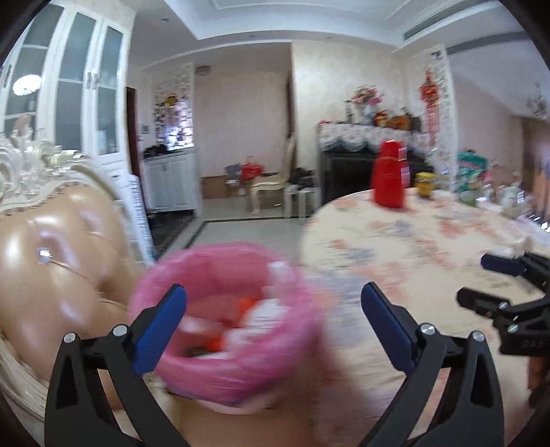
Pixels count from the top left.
1. In terms of distance from the camera, by what margin does point x=269, y=82 exceed point x=318, y=124?
[A] 0.62 m
[B] 0.97 m
[C] 1.52 m
[D] 0.39 m
B
2. In terms of distance from the camera, by what margin does point x=241, y=143 exceed point x=326, y=250?
[A] 3.38 m
[B] 14.98 m
[C] 7.12 m
[D] 31.54 m
A
3. Where along the depth axis is point x=305, y=128, counting from the camera?
[A] 4.48 m
[B] 1.43 m
[C] 2.53 m
[D] 7.94 m
C
4. distance from camera to point x=216, y=60?
[A] 11.25 m
[B] 1.18 m
[C] 2.51 m
[D] 5.31 m
C
